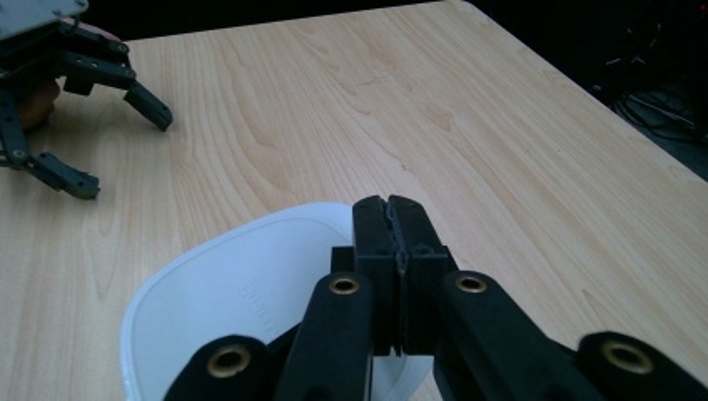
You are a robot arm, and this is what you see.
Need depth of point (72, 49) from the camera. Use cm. roughly 26.7 cm
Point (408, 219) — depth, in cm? roughly 9.3 cm
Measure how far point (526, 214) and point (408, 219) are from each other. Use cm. roughly 22.6 cm
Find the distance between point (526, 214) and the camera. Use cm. roughly 28.4 cm
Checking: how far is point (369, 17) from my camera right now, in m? roughly 0.476 m
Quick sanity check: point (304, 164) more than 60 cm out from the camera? nope
